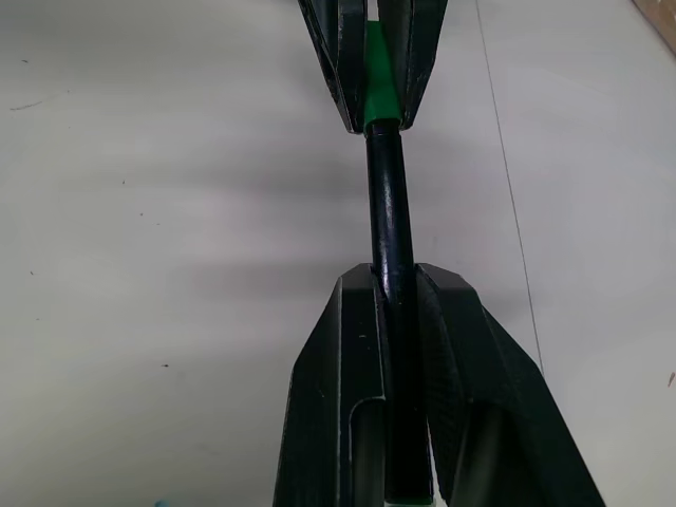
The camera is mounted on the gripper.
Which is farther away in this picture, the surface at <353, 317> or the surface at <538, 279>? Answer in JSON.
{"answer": "surface at <538, 279>"}
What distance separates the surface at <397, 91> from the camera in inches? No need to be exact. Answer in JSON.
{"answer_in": 4}
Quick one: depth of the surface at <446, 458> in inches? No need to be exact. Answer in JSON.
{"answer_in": 3}
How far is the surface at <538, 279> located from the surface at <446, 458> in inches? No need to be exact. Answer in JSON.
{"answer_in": 9}
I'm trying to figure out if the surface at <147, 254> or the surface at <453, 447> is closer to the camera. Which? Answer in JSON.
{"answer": "surface at <453, 447>"}
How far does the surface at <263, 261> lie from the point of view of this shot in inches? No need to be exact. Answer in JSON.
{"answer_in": 7}
